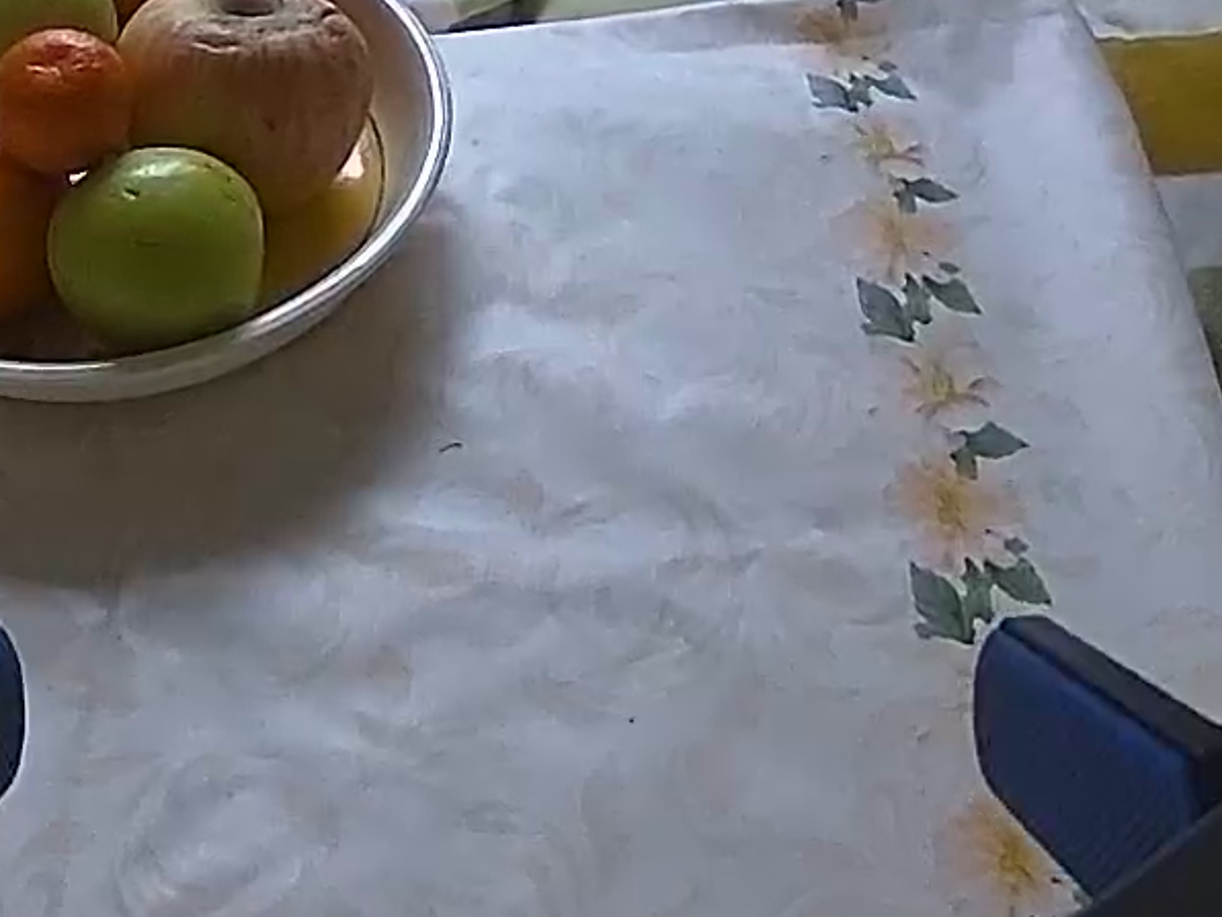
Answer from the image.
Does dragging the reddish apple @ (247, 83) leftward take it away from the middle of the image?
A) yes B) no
A) yes
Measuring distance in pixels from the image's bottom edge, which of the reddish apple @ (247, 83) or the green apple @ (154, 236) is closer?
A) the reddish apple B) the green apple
B) the green apple
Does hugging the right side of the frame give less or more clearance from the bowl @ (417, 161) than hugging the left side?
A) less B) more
B) more
